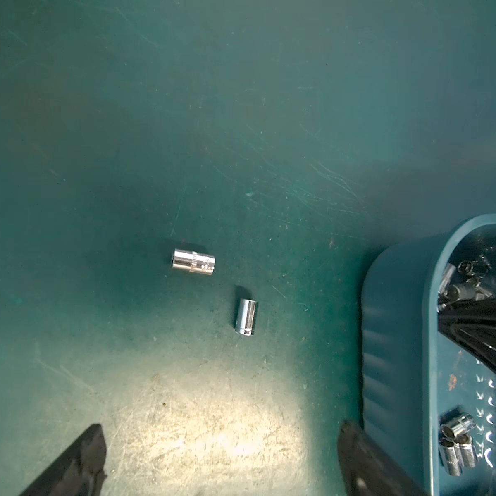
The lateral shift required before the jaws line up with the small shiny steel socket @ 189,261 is 2 centimeters left.
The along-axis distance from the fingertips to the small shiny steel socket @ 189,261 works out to 8 centimeters.
